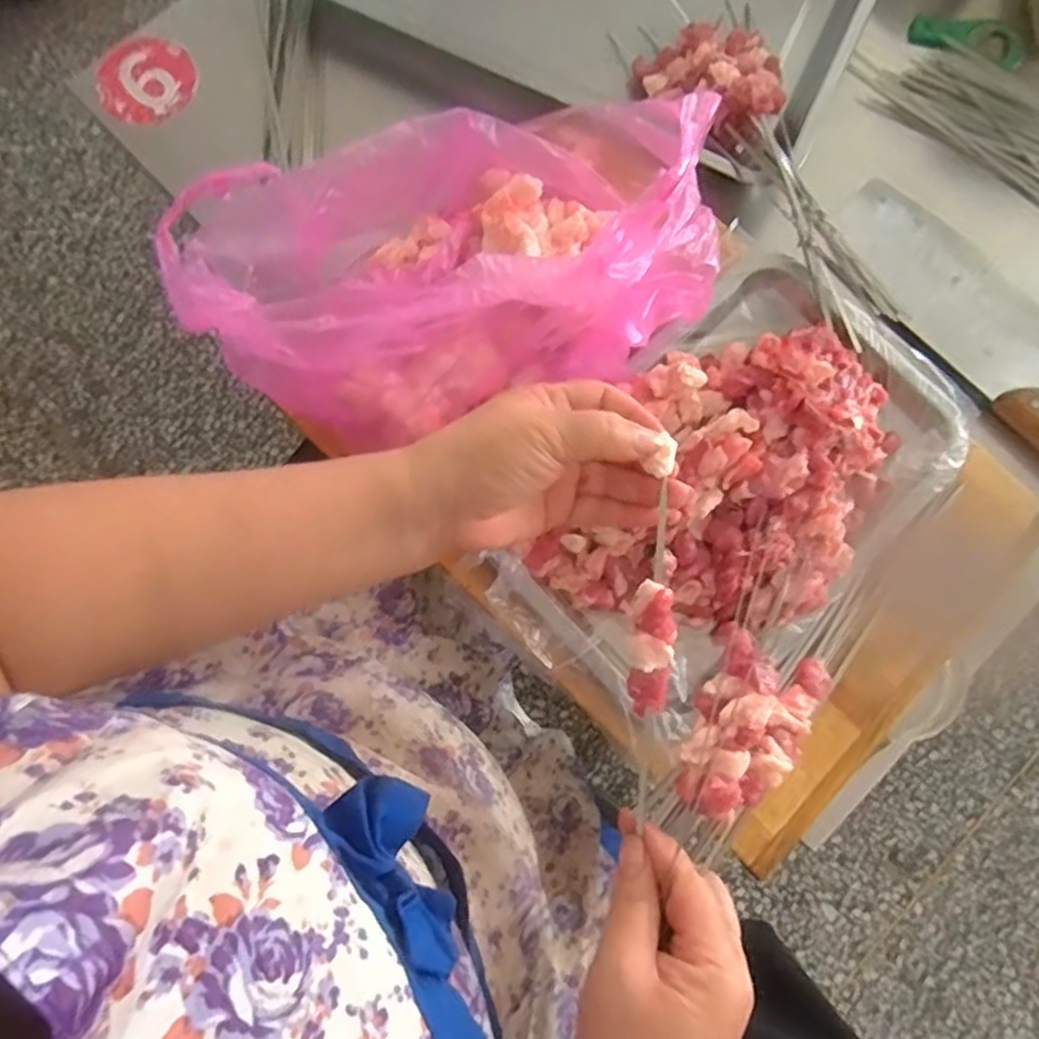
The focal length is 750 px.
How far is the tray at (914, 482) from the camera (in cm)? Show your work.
Opposite edges: (884, 323), (546, 680)
Actual span ~ 32.6 cm
Span in pixels = sqrt((884 - 546)**2 + (680 - 323)**2) = 492 px
Distance from the camera = focal length * actual span / span in pixels = 750 * 32.6 / 492 = 49.7 cm
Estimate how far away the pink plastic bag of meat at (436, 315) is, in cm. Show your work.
Opposite edges: (157, 258), (719, 104)
Actual span ~ 35.9 cm
Span in pixels = sqrt((719 - 157)**2 + (258 - 104)**2) = 583 px
Distance from the camera = focal length * actual span / span in pixels = 750 * 35.9 / 583 = 46.2 cm
